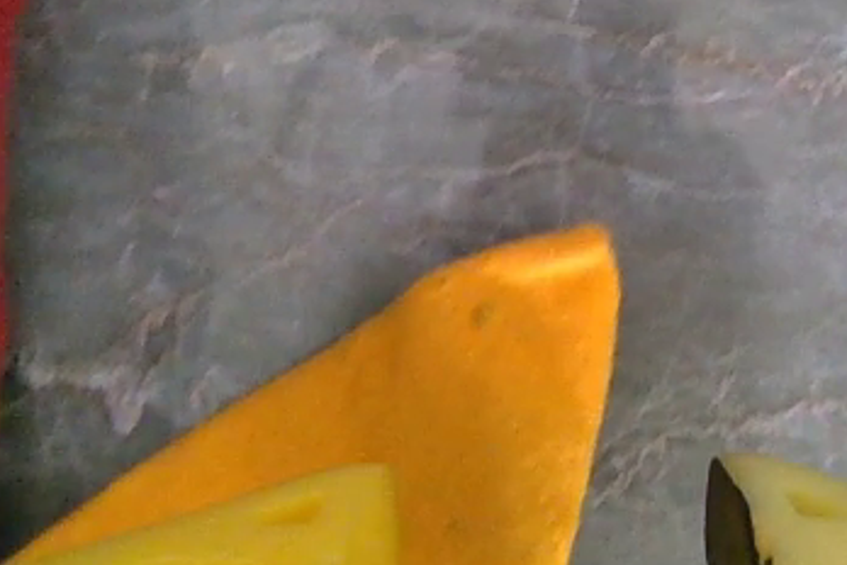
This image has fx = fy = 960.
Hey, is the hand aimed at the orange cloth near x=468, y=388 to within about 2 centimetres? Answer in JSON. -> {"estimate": true}
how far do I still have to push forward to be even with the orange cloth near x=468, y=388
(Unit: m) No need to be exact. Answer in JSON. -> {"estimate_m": 0.02}
